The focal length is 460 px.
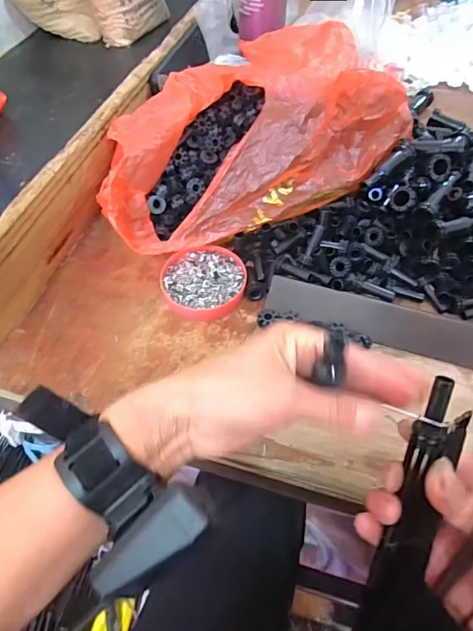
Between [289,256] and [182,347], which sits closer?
[182,347]

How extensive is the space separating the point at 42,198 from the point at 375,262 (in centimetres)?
31.6

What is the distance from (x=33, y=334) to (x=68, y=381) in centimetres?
6.3

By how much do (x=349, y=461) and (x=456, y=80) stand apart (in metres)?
0.633

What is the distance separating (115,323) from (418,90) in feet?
1.794

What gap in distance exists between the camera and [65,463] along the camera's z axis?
251 millimetres

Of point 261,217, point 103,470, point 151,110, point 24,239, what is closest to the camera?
point 103,470

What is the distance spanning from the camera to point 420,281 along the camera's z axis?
17.42 inches

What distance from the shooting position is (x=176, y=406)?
0.836ft

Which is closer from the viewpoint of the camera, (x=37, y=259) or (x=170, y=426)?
(x=170, y=426)

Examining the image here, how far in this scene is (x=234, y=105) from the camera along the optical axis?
1.703ft

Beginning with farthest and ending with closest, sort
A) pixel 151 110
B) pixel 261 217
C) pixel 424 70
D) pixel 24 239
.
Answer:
pixel 424 70
pixel 151 110
pixel 261 217
pixel 24 239

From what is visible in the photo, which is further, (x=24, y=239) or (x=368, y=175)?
(x=368, y=175)

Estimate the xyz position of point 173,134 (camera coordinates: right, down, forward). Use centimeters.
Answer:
(-6.5, -18.7, 47.6)

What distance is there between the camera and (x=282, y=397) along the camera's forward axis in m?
0.247

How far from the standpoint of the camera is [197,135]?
514 millimetres

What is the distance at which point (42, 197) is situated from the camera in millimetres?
413

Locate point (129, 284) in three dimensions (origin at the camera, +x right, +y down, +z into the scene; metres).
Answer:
(-0.107, -0.031, 0.462)

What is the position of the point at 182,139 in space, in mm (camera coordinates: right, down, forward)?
(-59, -193, 505)

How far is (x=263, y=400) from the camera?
24.7 centimetres

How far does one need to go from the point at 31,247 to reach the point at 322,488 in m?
0.322

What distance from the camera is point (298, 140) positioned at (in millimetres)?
415

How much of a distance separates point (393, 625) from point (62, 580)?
0.323m
